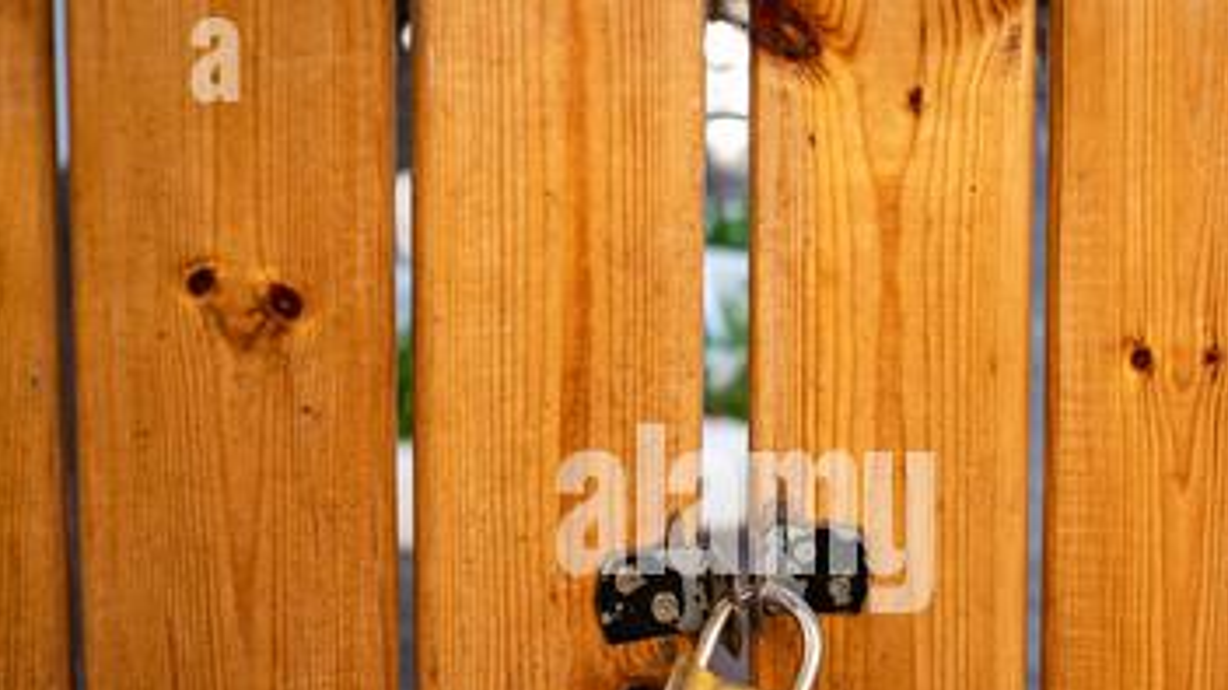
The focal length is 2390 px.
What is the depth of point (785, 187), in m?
0.759
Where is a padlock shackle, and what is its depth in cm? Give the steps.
Location: (788, 607)
Edges: (718, 607), (820, 656)
Apparent size = √((820 − 718)² + (656 − 607)²) = 113 px
Real size ≈ 3.5 cm
Distance from the camera = focal length × real size ÷ apparent size = 2390 × 3.5 ÷ 113 = 74.0 cm
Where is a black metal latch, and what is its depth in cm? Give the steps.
Location: (725, 572)
Edges: (596, 604), (865, 555)
Apparent size = √((865 − 596)² + (604 − 555)²) = 273 px
Real size ≈ 8.8 cm
Distance from the camera = focal length × real size ÷ apparent size = 2390 × 8.8 ÷ 273 = 77.0 cm
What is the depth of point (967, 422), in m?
0.770
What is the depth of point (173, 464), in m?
0.770
